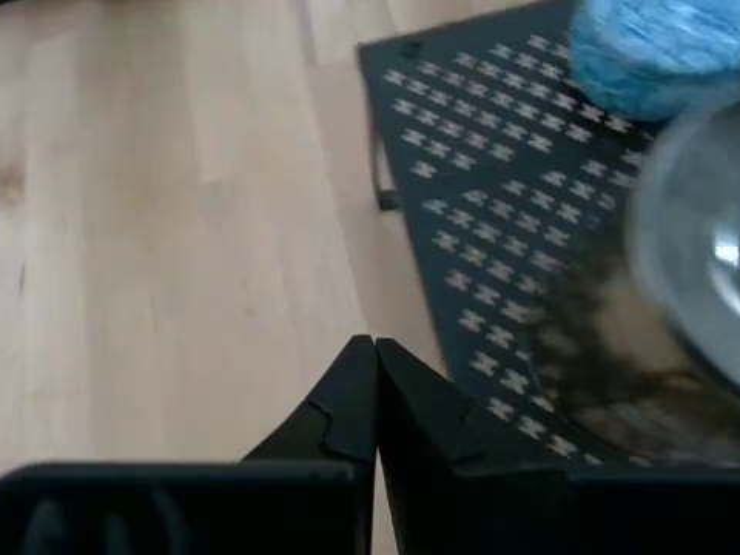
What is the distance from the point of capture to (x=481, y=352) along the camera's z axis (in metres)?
0.180

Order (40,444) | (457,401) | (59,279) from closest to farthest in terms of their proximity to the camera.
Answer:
(457,401)
(40,444)
(59,279)

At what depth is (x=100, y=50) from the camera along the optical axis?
1.348 ft

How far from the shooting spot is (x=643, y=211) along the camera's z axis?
3.94 inches

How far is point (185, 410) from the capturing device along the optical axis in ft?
1.017

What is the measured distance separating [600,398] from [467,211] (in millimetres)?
80

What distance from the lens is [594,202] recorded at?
19.6cm

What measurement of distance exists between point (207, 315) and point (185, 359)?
3.2 cm

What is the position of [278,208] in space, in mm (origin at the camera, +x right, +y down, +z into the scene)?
(-66, -49, 354)

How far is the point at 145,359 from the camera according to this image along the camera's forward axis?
322mm

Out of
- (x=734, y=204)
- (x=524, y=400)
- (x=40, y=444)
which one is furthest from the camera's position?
(x=40, y=444)

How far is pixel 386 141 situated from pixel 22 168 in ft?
1.081

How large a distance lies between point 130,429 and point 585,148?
299 mm

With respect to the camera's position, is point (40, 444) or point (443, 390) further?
point (40, 444)

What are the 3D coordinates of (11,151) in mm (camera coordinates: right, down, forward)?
(-291, -102, 382)

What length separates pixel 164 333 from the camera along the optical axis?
32.7cm

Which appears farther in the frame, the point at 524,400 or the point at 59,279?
the point at 59,279

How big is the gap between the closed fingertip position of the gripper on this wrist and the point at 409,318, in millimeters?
216

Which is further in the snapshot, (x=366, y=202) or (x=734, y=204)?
(x=366, y=202)

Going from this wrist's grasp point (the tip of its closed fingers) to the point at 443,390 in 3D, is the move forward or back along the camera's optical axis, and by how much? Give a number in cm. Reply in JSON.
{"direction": "back", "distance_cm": 2.9}

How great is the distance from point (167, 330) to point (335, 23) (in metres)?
0.277

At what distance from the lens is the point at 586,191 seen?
0.647 ft

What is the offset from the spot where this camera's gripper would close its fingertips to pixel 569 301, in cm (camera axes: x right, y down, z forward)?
(6.9, -1.0, 7.4)

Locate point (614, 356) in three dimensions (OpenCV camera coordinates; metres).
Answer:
(0.083, 0.027, 0.177)

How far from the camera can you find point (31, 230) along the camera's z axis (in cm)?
35.7

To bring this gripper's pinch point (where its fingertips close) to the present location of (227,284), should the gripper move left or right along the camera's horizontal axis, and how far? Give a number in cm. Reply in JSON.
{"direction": "left", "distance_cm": 10.0}

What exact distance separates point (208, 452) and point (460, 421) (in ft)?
0.893
